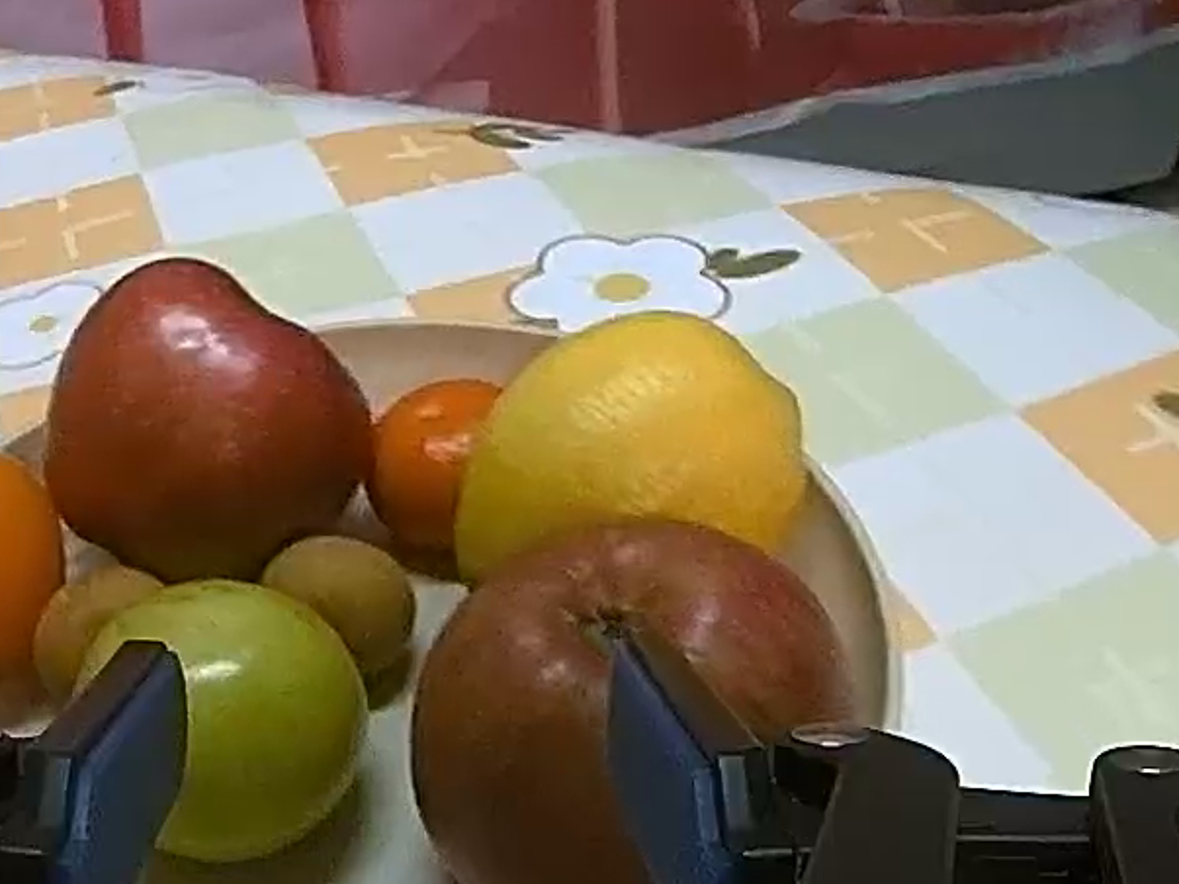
If you push the apple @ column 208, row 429 toward the centre of the photo, on which side of it are you, left or right?
(1) right
(2) left
(2) left
To increase the gap between the smooth green fruit @ column 272, row 693 and the yellow lemon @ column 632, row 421 by moving only the smooth green fruit @ column 272, row 693, do I sweep it right or left in the image?
(1) right
(2) left
(2) left
To swap the yellow lemon and the apple, which way should someone at the camera slide the yellow lemon, left or right?
(1) right
(2) left
(2) left
Taking image rows numbered from the bottom, is the row of the smooth green fruit @ column 272, row 693 minus the row of the apple negative or positive?
(1) negative
(2) positive
(1) negative
